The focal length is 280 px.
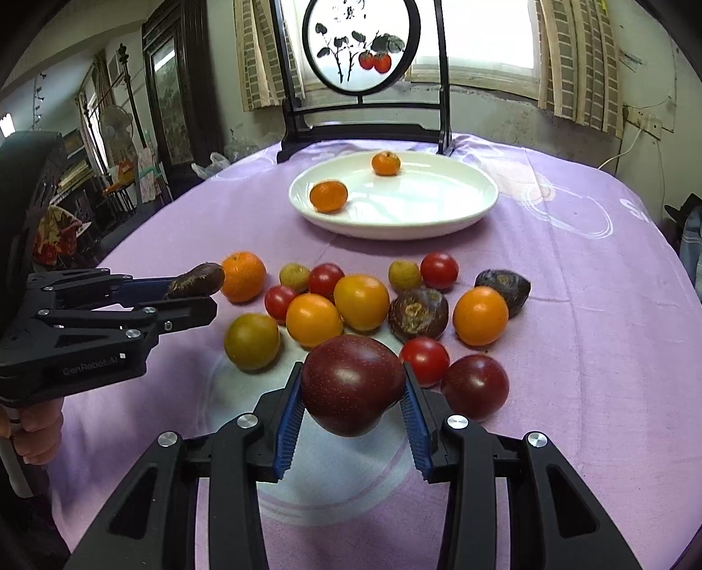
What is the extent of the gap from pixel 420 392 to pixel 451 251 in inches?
7.48

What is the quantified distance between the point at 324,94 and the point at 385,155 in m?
0.96

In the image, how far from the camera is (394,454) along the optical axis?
12.8 centimetres

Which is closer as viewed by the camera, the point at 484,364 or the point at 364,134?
the point at 484,364

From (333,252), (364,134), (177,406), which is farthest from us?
(364,134)

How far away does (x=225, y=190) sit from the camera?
1.462 feet

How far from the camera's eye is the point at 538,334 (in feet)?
0.56

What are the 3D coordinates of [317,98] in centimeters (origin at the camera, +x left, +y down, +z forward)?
(15.4, -87.1, 106.5)

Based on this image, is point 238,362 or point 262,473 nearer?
point 262,473

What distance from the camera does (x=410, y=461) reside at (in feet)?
0.40

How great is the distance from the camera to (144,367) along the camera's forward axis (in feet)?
0.29

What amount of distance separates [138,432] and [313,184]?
13.86 inches

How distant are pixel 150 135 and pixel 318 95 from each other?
1206 millimetres

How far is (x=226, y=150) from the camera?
4.569 ft

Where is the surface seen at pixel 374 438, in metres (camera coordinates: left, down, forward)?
(-0.013, 0.085, 0.137)

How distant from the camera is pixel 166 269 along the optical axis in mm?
293

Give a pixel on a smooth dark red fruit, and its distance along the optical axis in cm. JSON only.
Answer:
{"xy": [352, 375], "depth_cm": 9.1}

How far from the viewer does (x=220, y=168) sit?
3.663 feet
